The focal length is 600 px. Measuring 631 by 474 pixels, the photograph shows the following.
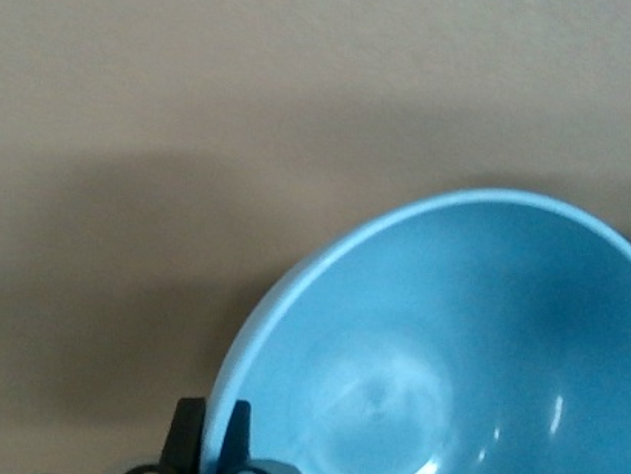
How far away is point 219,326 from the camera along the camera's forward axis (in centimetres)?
29.0

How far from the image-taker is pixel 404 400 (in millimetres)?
212

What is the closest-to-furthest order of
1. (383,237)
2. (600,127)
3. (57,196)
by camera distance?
(383,237) < (57,196) < (600,127)

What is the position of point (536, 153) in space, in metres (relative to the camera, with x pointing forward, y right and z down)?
(0.313, 0.110, -0.042)

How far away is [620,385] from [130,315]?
0.198 metres

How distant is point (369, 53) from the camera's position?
0.269 metres

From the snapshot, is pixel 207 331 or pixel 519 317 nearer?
pixel 519 317

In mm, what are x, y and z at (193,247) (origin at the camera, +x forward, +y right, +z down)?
(274, -57, 5)

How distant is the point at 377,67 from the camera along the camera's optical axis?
27.2 centimetres

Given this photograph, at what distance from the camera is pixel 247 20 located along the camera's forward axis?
247 mm

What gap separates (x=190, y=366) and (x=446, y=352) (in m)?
0.137

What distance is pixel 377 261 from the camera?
0.601ft

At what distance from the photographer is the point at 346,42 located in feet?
0.865

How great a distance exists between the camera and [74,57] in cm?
23.1

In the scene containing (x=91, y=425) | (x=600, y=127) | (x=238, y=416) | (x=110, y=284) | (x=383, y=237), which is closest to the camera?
(x=238, y=416)

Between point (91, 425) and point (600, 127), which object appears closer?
point (91, 425)

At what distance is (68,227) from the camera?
253mm

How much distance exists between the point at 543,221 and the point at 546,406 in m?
0.076

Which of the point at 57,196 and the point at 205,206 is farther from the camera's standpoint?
the point at 205,206

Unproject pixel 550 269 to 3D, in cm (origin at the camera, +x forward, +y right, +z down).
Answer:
(18.4, 6.8, 0.9)

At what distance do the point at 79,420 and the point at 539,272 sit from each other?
22.4 cm

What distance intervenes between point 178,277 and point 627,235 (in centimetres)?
24.6

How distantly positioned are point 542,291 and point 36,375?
0.730 ft
